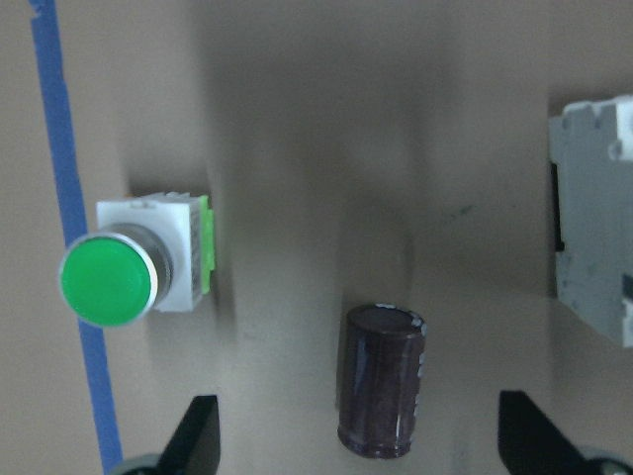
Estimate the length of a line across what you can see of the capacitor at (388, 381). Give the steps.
Physical span: about 2.9 cm
Opposite edges: (343, 378), (419, 384)
Span in pixels = sqrt((419 - 343)^2 + (384 - 378)^2) = 76 px
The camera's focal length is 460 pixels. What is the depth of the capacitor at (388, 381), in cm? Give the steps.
Depth = focal length * physical span / span in pixels = 460 * 2.9 / 76 = 17.6 cm
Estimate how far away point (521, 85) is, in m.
0.169
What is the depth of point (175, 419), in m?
0.196
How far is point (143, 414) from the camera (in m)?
0.195
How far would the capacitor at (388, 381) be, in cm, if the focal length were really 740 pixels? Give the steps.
Depth = focal length * physical span / span in pixels = 740 * 2.9 / 76 = 28.2 cm
